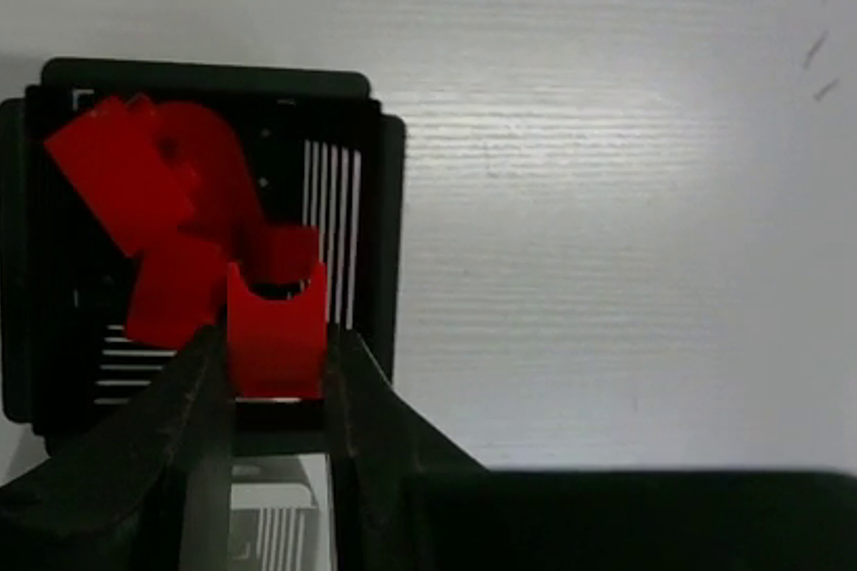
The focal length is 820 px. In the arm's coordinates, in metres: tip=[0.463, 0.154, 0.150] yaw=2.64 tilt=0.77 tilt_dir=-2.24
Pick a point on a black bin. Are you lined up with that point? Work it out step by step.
Black bin: pixel (322, 146)
Where the gripper would land if lowered vertically: (281, 344)
Error right in the image ≈ 0.024 m
Error up in the image ≈ 0.036 m
Image right, in the arm's axes = (cos(yaw), sin(yaw)) = (cos(2.64), sin(2.64)) = (-0.877, 0.481)
Image up, in the arm's axes = (-sin(yaw), cos(yaw)) = (-0.481, -0.877)
Move = error right × image right + error up × image up = 0.024 × (-0.877, 0.481) + 0.036 × (-0.481, -0.877) = (-0.038, -0.020) m
Target = tip + move = (0.463, 0.154) + (-0.038, -0.020) = (0.425, 0.134) m
Distance to move = √((-0.038)² + (-0.020)²) = 0.043 m
Lined up (within 0.02 m)? 0.043 ≥ 0.02, so no
